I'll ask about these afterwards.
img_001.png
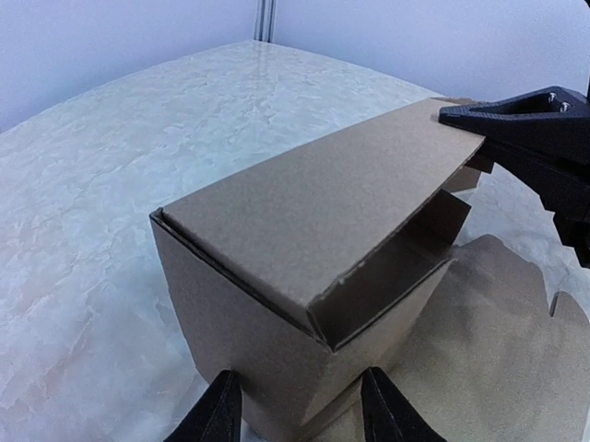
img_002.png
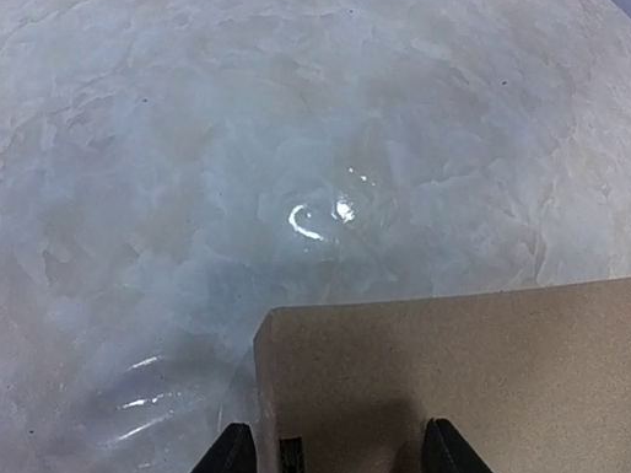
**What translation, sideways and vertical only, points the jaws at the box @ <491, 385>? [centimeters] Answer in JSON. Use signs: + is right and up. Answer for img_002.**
{"right_cm": 4.1, "up_cm": 0.4}

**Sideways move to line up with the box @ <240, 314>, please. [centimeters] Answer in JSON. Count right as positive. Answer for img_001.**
{"right_cm": -1.4}

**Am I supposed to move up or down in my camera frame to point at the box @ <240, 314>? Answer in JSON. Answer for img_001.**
{"estimate": "up"}

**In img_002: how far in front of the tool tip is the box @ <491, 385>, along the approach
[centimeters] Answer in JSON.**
{"estimate_cm": 1.2}

